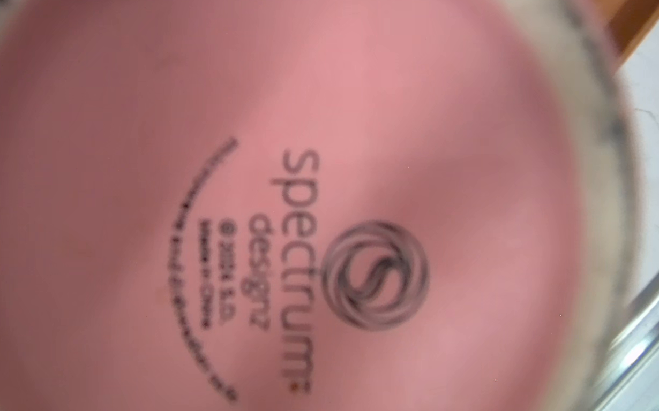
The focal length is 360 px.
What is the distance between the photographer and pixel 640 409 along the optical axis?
211mm

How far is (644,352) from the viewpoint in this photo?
205 mm

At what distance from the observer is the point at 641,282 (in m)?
0.198

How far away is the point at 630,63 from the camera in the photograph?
0.578 ft

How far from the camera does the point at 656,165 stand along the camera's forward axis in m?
0.188

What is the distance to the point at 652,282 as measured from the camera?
0.199m
